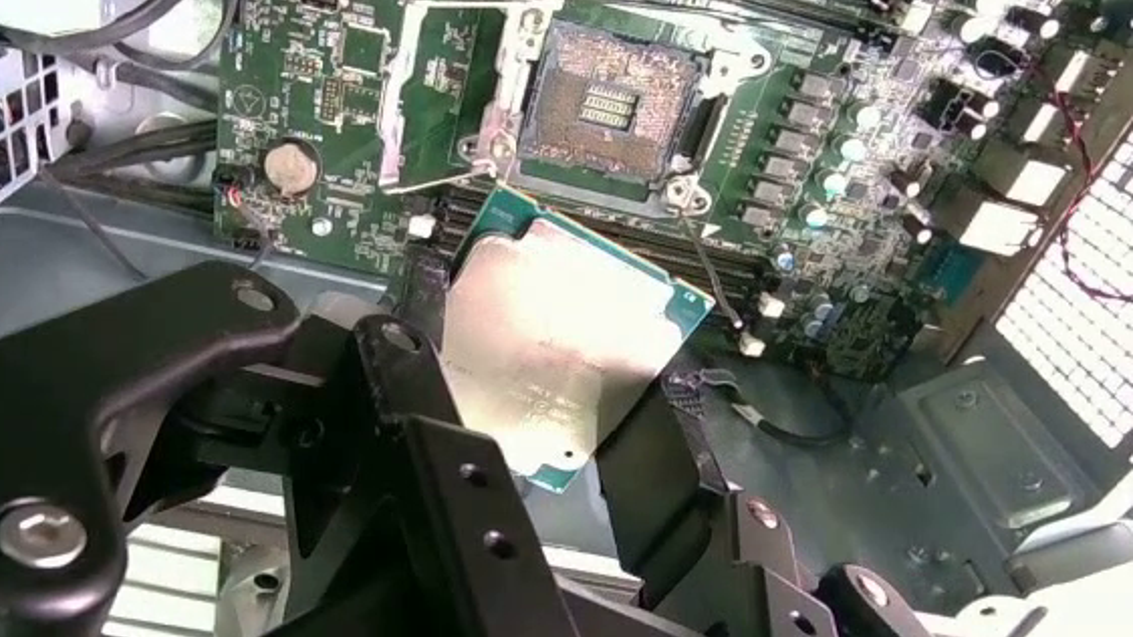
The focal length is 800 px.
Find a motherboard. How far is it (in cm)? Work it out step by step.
Pixel: (813, 111)
Edge pixels: (220, 147), (1069, 147)
Span in pixels = 1069 - 220 = 849 px
Physical span ≈ 31.5 cm
Distance = focal length × physical span / span in pixels = 800 × 31.5 / 849 = 29.7 cm
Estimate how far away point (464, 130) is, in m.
0.304
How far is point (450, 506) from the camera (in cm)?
8.1
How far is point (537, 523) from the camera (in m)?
0.244
